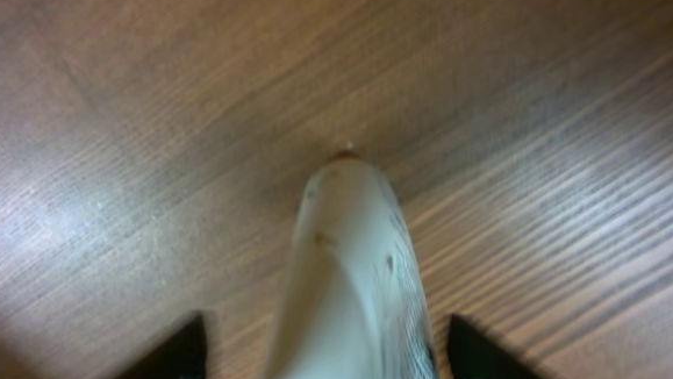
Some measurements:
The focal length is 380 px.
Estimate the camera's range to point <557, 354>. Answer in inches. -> 10.3in
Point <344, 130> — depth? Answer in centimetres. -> 22.5cm
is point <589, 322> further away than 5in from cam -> yep
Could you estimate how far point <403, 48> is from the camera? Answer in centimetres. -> 21.5cm
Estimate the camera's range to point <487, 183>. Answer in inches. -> 9.2in
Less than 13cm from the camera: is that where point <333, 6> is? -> nope
